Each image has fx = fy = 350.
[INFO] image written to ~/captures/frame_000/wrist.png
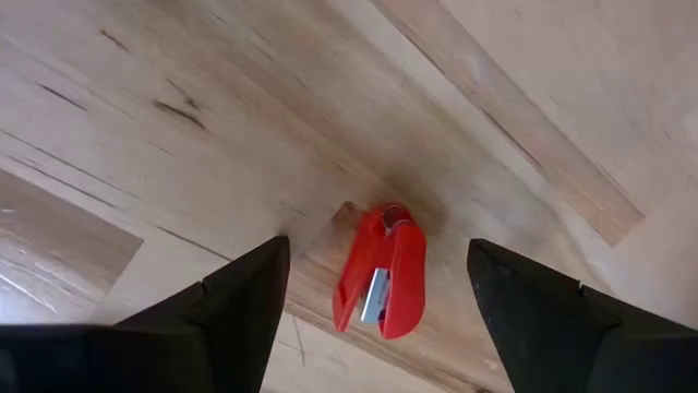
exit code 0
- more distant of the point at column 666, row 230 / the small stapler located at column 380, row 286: The point at column 666, row 230.
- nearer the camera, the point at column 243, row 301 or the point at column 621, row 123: The point at column 243, row 301.
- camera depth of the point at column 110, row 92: 9 cm.
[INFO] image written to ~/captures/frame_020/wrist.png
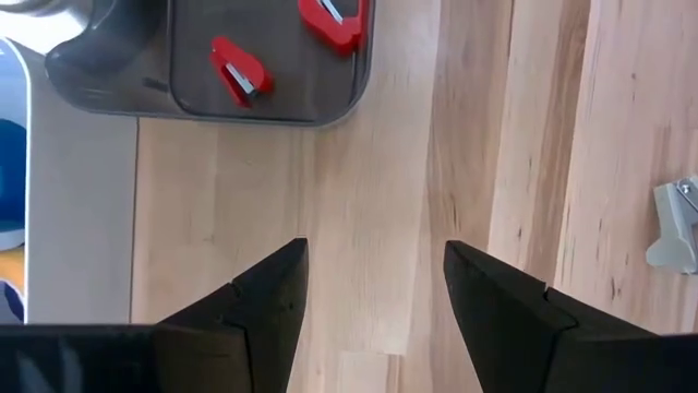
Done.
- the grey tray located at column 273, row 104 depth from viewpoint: 22 cm.
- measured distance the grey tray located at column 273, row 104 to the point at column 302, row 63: 3 cm.
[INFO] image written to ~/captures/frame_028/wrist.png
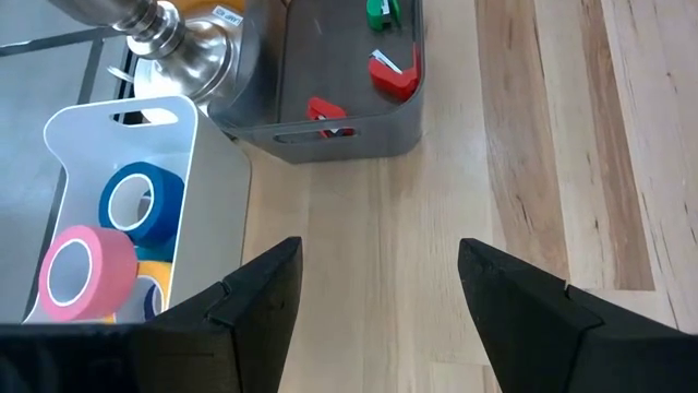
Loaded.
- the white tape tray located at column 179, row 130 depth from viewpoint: 28 cm.
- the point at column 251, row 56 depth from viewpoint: 29 cm.
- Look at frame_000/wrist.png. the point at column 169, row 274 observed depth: 11 cm.
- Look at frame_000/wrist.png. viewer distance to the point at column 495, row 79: 10 cm.
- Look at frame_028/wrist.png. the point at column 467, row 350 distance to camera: 22 cm.
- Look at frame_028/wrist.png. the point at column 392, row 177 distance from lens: 27 cm.
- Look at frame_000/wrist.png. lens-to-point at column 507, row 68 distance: 10 cm.
